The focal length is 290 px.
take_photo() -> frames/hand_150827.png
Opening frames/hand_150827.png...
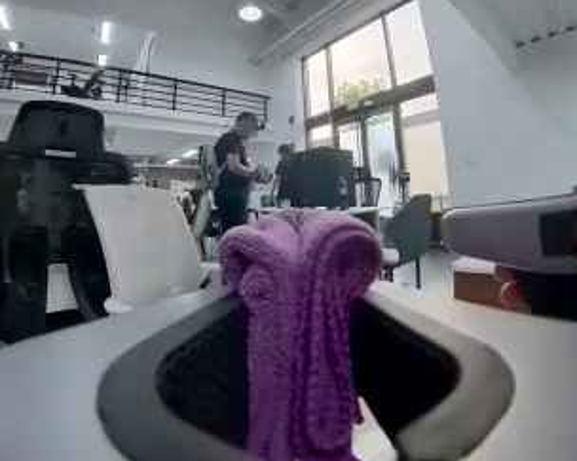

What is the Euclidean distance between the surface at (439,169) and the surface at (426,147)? about 0.44m
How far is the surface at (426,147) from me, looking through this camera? about 4.29m
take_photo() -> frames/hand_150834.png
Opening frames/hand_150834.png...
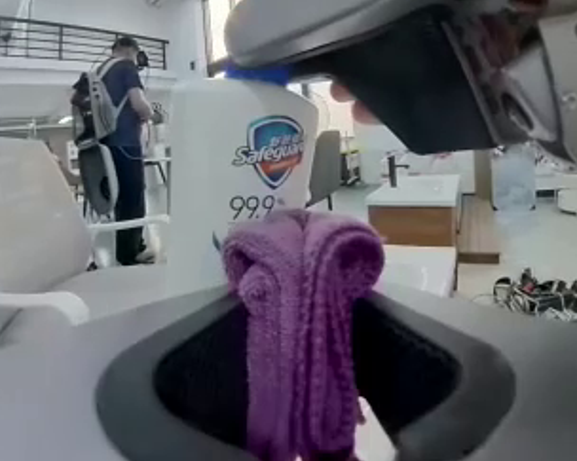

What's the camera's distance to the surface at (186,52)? about 5.06m
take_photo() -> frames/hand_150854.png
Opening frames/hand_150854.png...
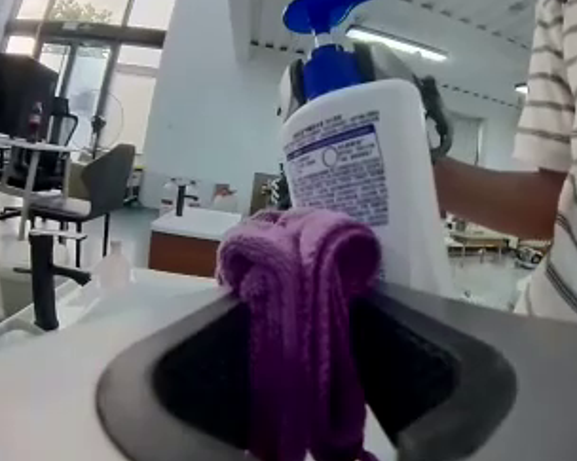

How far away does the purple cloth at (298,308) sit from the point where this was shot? about 0.08m
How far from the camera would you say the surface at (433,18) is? about 2.19m
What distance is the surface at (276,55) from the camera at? about 3.76m
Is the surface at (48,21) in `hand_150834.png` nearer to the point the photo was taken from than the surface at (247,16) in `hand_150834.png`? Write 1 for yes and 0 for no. 0
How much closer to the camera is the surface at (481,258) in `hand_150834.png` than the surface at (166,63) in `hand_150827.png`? 3.08m
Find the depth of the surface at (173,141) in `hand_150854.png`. about 3.88m
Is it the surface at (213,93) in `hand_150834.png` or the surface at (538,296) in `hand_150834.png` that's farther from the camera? the surface at (538,296) in `hand_150834.png`
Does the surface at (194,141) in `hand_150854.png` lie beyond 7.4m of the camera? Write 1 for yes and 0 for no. 0
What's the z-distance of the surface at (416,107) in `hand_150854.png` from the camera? about 0.10m
